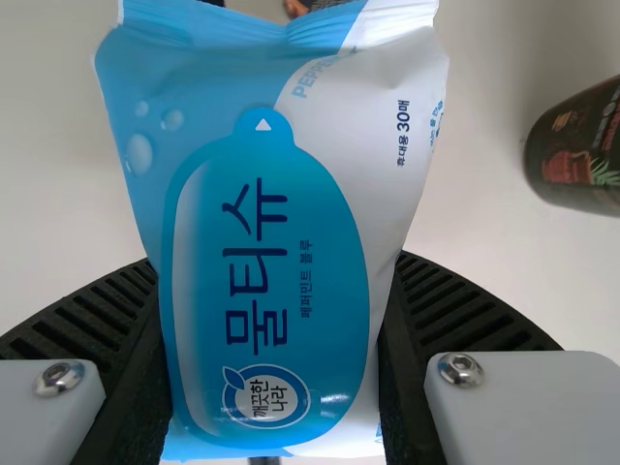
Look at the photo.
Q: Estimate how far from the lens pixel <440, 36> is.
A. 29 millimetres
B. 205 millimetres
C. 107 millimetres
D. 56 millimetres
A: B.
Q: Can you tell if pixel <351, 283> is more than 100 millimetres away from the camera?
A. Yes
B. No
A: B.
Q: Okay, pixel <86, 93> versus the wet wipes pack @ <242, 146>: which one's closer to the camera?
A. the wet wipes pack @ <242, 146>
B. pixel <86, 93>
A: A.
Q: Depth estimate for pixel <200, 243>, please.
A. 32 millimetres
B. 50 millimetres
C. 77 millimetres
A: C.
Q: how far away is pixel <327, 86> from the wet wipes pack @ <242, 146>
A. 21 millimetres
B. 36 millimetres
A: A.
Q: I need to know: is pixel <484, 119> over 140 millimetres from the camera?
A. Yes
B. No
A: A.
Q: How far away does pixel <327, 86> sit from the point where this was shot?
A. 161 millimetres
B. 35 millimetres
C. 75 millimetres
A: C.
